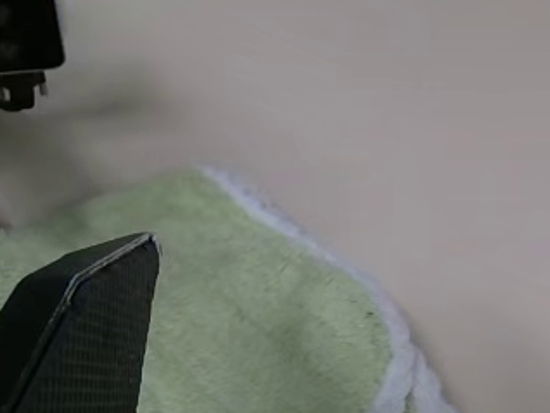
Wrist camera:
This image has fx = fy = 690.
Has the spot at pixel (362, 296) got more than 0.5 m of space between it and the camera? Answer yes or no. -> No.
Based on this photo, what's the distance between the spot at pixel (191, 171) and the spot at pixel (362, 296) (metres)? Reply in plain English. -> A string stretched from the spot at pixel (191, 171) to the spot at pixel (362, 296) would measure 0.098 m.
the spot at pixel (172, 215) further than 0.3 m from cam
Answer yes or no. -> No.
